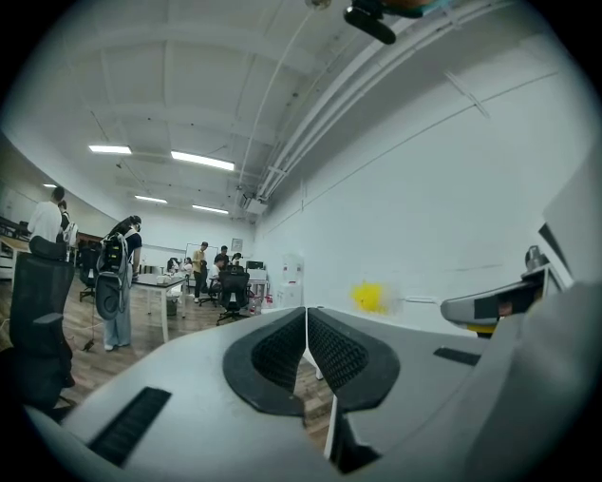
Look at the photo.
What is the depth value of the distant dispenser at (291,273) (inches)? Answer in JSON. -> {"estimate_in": 83.1}
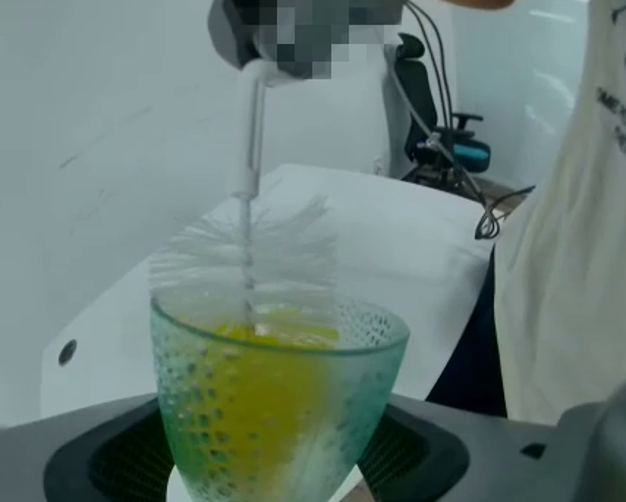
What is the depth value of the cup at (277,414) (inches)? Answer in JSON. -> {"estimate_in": 2.1}
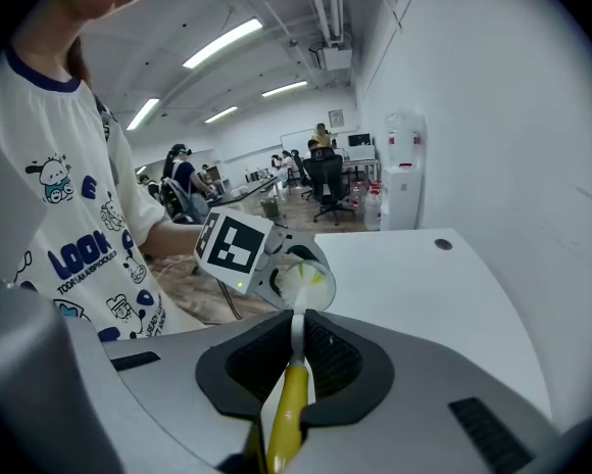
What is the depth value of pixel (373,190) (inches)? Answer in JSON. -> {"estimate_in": 69.6}
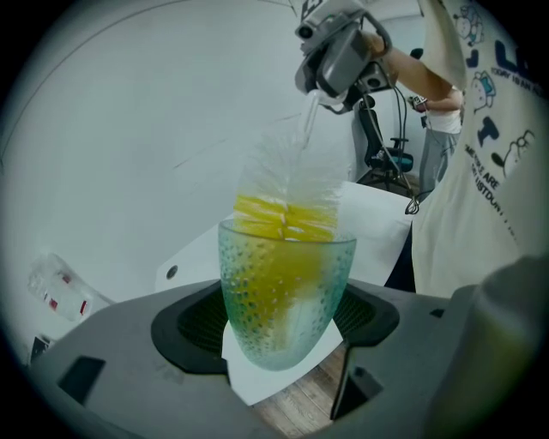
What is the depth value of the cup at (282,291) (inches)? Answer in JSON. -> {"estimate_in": 2.0}
